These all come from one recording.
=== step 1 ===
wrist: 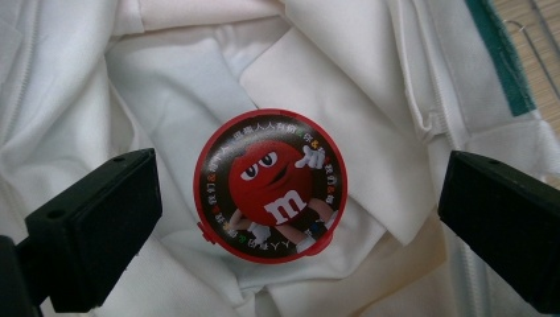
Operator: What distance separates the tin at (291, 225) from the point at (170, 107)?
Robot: Roughly 5.0 inches
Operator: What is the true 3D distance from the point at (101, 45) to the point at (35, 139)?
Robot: Roughly 2.2 inches
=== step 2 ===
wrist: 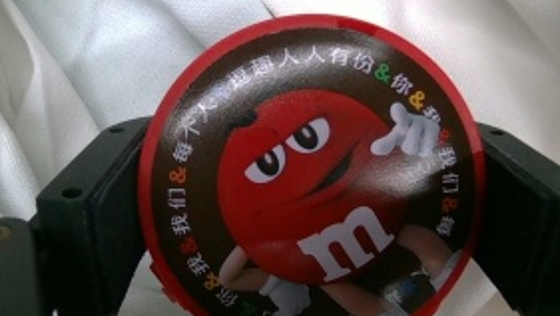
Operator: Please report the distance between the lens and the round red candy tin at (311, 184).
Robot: Roughly 3.1 inches
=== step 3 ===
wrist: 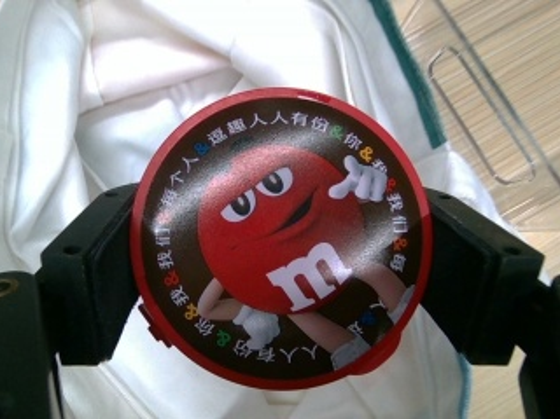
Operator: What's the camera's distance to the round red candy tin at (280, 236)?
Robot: Roughly 3.3 inches
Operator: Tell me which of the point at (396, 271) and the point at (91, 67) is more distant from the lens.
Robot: The point at (91, 67)
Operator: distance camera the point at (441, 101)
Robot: Roughly 10.9 inches
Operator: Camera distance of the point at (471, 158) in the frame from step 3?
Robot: Roughly 10.8 inches
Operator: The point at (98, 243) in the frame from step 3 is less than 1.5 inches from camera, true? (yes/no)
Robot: No
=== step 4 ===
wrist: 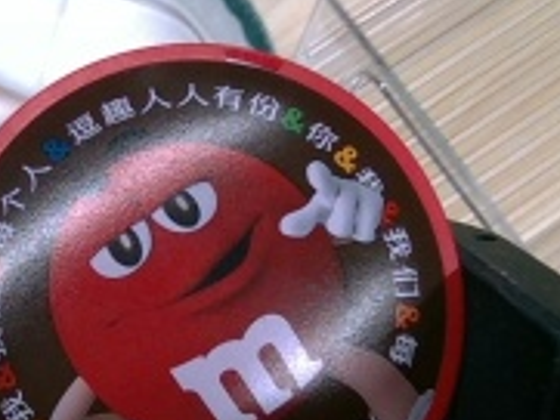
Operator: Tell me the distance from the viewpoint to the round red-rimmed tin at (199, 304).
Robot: Roughly 3.2 inches
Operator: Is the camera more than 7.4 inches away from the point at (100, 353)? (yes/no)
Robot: No
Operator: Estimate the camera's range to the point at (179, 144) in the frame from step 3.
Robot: Roughly 3.3 inches
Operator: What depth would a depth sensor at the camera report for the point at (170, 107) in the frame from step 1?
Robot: Roughly 7.6 inches
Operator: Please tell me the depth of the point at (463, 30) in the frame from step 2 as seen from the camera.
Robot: Roughly 5.8 inches
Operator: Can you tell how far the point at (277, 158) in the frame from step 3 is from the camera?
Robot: Roughly 3.3 inches
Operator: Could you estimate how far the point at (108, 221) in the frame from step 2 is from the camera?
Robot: Roughly 2.9 inches
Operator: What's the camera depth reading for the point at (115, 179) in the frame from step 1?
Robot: Roughly 2.8 inches
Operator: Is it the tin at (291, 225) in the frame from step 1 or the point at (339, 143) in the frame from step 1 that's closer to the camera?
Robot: The tin at (291, 225) in the frame from step 1
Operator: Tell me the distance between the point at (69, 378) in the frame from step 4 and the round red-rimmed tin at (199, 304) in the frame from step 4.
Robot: Roughly 0.7 inches
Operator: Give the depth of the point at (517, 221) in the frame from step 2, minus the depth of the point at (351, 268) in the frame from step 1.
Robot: -3.6 inches
